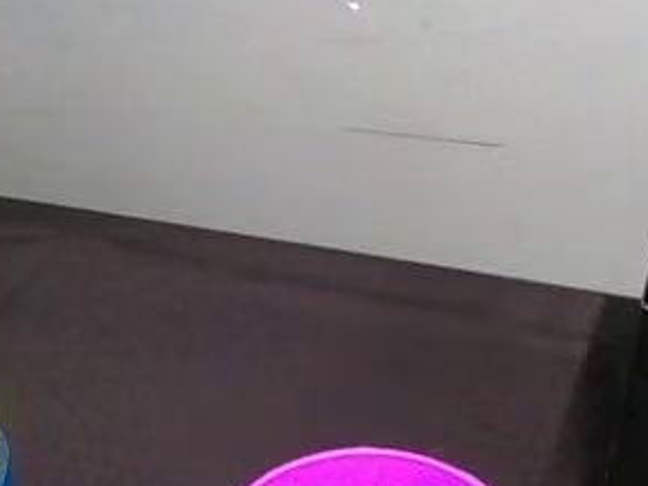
what depth is point [271, 192] at
[inches]

29.1 in

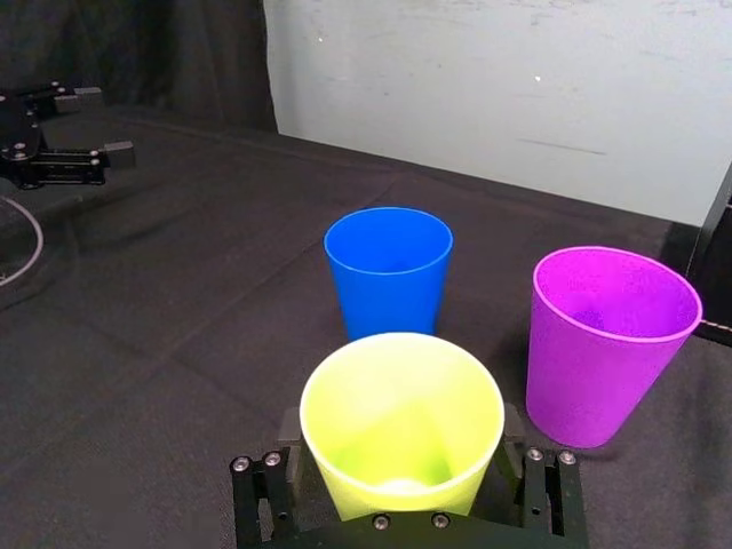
what depth is the cup at [402, 430] at
[inches]

7.2 in

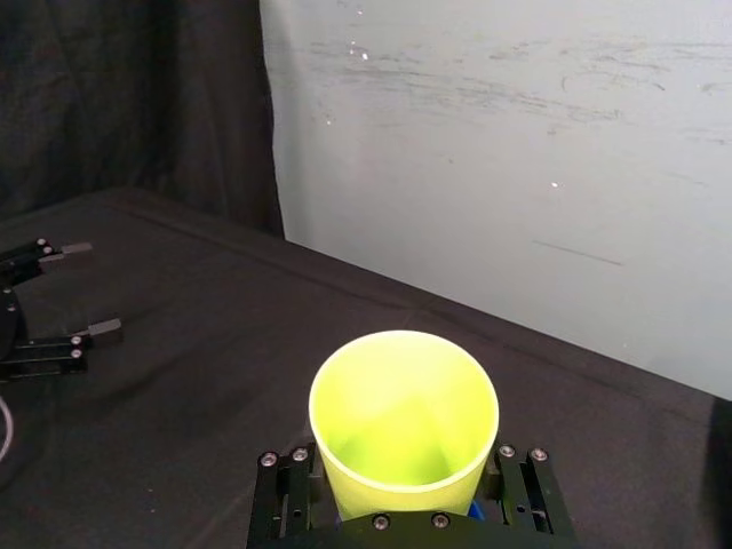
what depth is the yellow-green cup at [404, 416] at
[inches]

7.1 in

